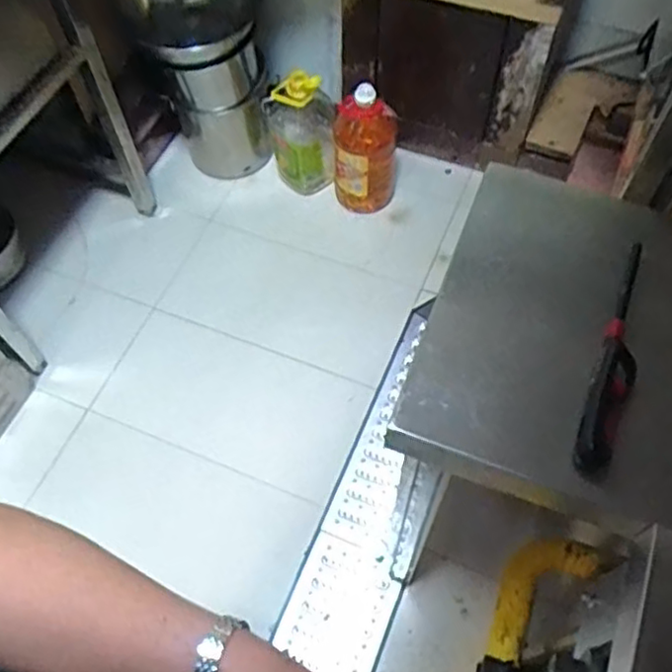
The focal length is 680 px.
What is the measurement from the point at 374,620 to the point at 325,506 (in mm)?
235

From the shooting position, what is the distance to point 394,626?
50.20 inches

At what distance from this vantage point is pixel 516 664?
1069 mm

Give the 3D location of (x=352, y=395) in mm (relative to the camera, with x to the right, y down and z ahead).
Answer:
(36, 134, 1513)

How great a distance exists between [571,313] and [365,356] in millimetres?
886

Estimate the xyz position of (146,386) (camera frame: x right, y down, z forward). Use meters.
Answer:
(-0.428, 0.115, 1.531)

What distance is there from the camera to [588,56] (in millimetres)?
1823

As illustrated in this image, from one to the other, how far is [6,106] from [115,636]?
1271 mm

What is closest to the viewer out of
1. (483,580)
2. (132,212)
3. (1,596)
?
(1,596)

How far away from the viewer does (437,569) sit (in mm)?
1311

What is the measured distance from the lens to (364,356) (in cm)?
156.5

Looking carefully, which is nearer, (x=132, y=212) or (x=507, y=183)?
(x=507, y=183)

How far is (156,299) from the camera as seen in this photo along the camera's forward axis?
1664 mm

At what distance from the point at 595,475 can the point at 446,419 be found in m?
0.15

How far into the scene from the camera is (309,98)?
159.4 cm

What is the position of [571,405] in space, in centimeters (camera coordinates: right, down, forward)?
(22.5, 6.6, 64.5)

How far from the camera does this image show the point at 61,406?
1.52 metres

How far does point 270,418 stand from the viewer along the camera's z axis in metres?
1.50

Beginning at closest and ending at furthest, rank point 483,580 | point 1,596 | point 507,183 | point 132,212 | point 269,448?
point 1,596 → point 507,183 → point 483,580 → point 269,448 → point 132,212

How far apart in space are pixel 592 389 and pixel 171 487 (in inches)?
39.20

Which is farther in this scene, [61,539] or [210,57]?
[210,57]

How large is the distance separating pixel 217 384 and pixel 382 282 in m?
0.47

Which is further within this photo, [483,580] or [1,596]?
[483,580]
